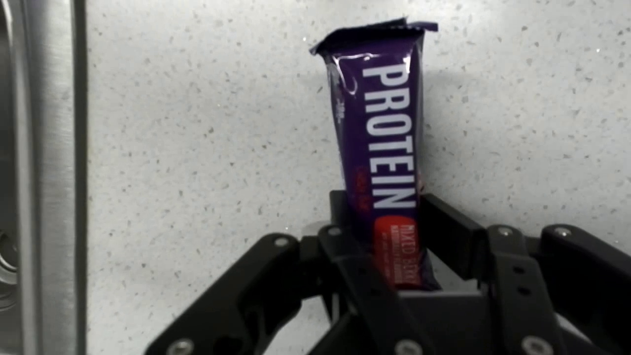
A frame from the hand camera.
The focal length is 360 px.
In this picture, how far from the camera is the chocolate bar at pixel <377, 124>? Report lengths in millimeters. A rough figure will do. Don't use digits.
one hundred thirty-four millimetres
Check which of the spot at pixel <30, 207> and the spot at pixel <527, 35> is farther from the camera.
the spot at pixel <30, 207>
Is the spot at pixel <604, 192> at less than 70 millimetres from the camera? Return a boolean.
false
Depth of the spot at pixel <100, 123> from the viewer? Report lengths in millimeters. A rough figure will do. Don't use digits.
two hundred seven millimetres
